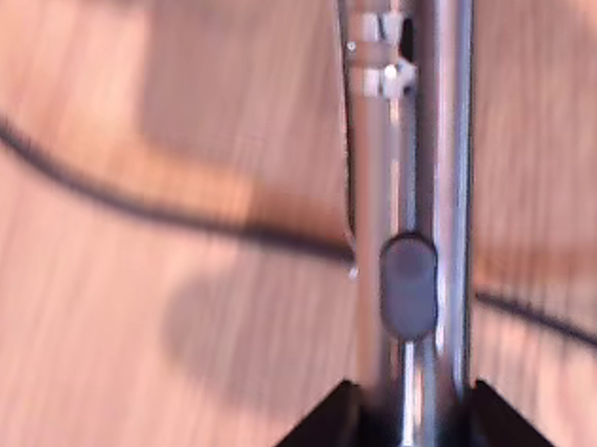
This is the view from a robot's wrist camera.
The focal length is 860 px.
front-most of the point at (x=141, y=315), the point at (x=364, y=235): point at (x=364, y=235)
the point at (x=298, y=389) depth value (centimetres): 22.2
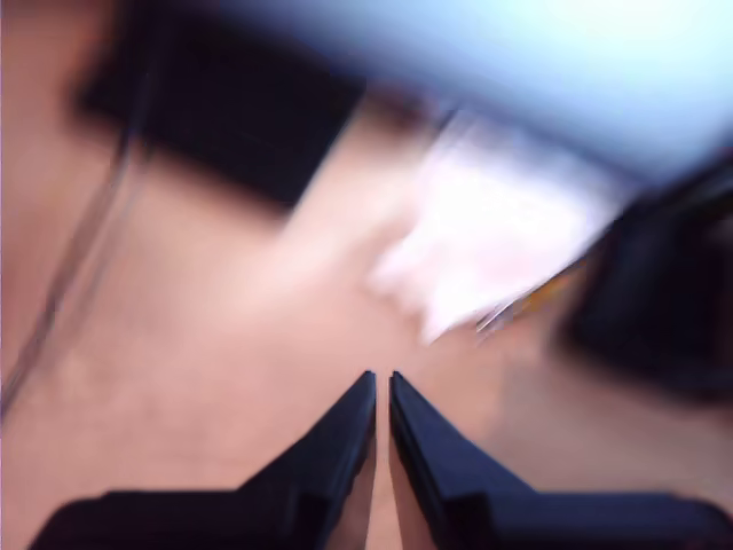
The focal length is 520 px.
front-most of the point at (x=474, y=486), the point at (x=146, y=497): point at (x=146, y=497)
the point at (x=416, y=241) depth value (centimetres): 31.8
